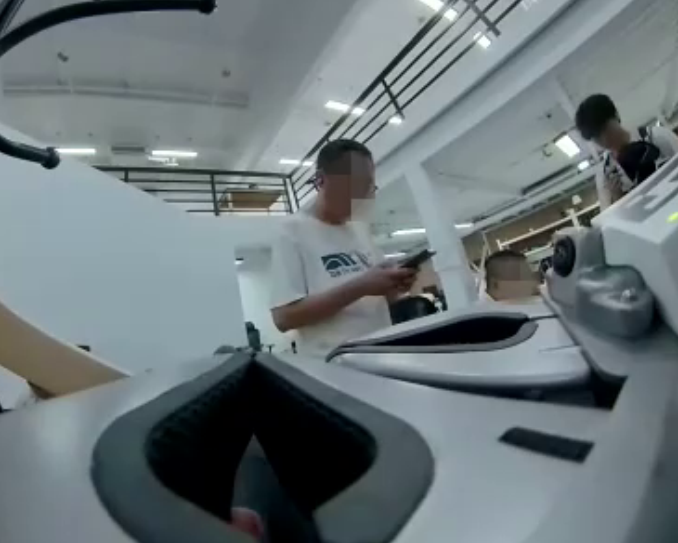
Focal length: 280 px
Prompt: How much further from the lens than the spot at [331, 183] is the spot at [71, 62]?
[A] 0.70 metres
[B] 1.48 metres
[C] 0.16 metres
[D] 0.33 metres
Response: B

Prompt: Distance to the spot at [474, 123] exceeds distance to the spot at [36, 251] by how much?
[A] 2.03 metres
[B] 1.40 metres
Response: B

Prompt: Quick one: depth of the spot at [355, 58]?
[A] 4.21 metres
[B] 7.28 metres
[C] 12.61 metres
Response: A

Prompt: Which object has the greater depth, the spot at [179, 318] or the spot at [223, 276]?
[A] the spot at [223, 276]
[B] the spot at [179, 318]
Response: A

Prompt: How far do you reckon the spot at [71, 62] is from the spot at [36, 251]?
[A] 4.14 metres
[B] 6.30 metres
Response: A

Prompt: Measure the straight-line distance from the spot at [474, 123] to the spot at [179, 318].
[A] 4.97 metres
[B] 2.26 metres
[C] 3.35 metres
Response: C

